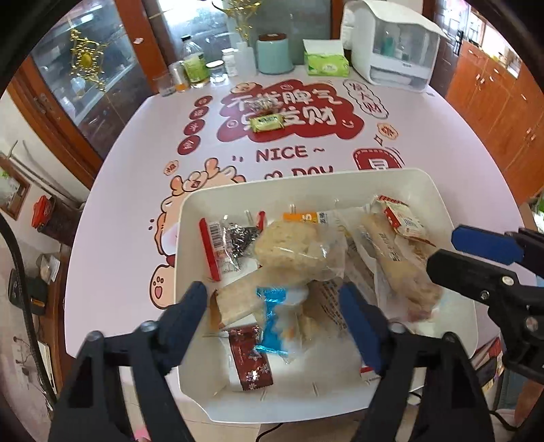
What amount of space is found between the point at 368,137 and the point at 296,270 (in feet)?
1.057

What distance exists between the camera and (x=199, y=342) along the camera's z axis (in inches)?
7.54

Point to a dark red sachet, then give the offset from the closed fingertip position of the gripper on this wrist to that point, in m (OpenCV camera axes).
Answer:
(251, 360), offset (-0.022, 0.115, 0.077)

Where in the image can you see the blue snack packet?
[275, 322]

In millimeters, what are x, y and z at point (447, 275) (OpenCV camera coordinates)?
(88, 23, 74)

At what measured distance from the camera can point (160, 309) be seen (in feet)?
0.837

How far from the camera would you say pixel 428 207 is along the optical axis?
215 mm

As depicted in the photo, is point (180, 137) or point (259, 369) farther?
point (180, 137)

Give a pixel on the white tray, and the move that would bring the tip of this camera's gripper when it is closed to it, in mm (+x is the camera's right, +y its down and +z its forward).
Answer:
(190,238), offset (-91, -26, 98)

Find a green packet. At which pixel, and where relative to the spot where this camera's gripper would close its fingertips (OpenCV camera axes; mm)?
[267,122], offset (-6, -247, 245)

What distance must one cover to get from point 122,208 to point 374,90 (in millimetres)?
707

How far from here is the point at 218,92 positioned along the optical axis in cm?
49.7

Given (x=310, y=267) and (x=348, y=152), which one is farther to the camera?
(x=348, y=152)

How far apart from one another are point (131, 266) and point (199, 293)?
271 mm

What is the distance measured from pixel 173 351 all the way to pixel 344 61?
0.718 m

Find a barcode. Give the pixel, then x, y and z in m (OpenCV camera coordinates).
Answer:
(216, 234), at (-0.072, 0.006, 0.269)

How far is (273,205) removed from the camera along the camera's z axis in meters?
0.261

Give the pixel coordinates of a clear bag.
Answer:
(292, 248)

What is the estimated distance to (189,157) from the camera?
0.379m

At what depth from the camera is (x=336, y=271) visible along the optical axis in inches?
7.39

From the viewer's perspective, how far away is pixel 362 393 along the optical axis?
0.147 metres

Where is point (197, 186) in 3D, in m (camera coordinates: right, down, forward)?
(-0.126, -0.077, 0.342)
